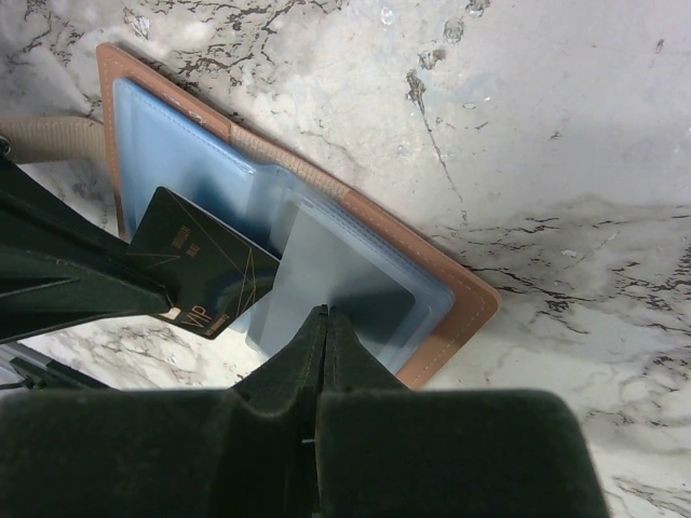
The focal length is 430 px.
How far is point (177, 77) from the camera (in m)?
0.14
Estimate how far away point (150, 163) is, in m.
0.16
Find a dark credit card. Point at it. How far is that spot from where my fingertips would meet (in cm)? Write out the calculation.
Where the fingertips would meet: pixel (332, 317), depth ≈ 14.9 cm
Dark credit card: pixel (214, 272), depth ≈ 16.6 cm
Ahead = object depth - fingertip depth = 16.6 - 14.9 = 1.7 cm
Right of the fingertips ≈ -4.7 cm
Down from the fingertips ≈ -1.5 cm
Total distance = √(ahead² + right² + down²) = √(1.7² + (-4.7)² + (-1.5)²) = 5.2 cm
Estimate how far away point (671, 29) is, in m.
0.08
